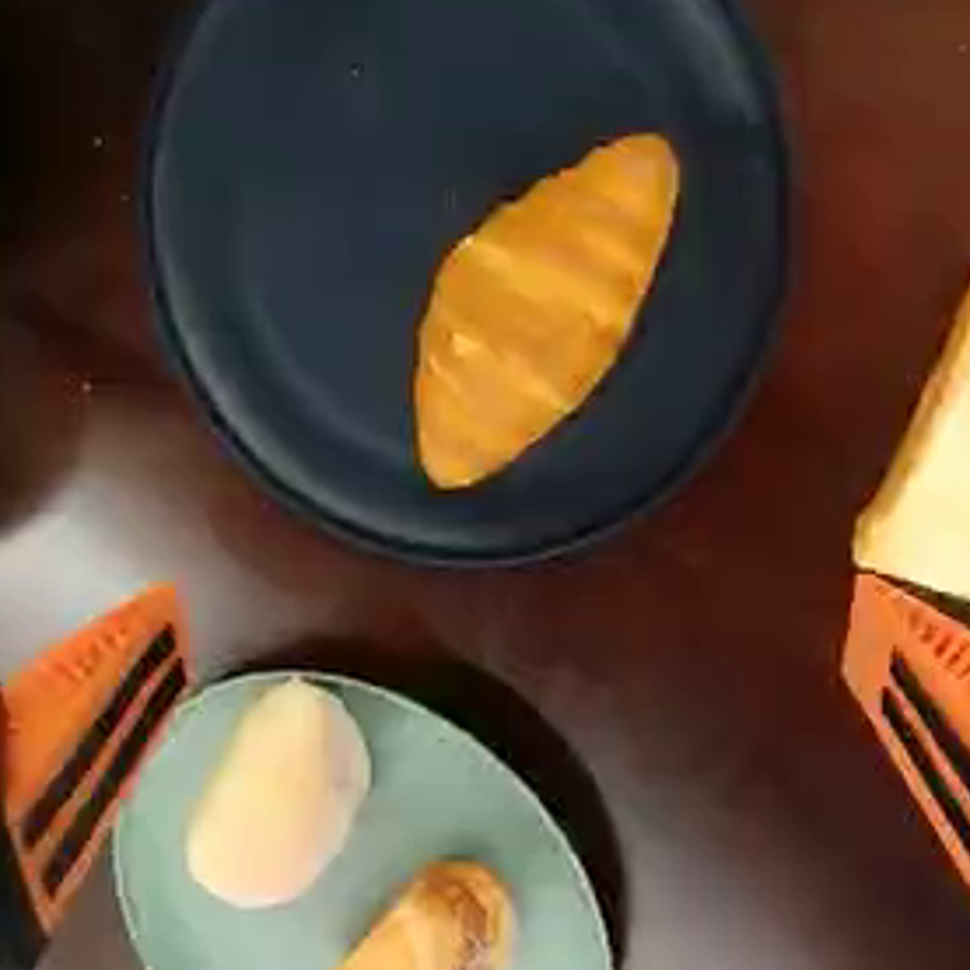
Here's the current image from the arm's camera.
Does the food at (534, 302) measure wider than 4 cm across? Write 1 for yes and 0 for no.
1
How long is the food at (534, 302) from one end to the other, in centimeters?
About 12.7 cm
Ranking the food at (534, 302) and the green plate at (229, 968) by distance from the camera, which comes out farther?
The green plate
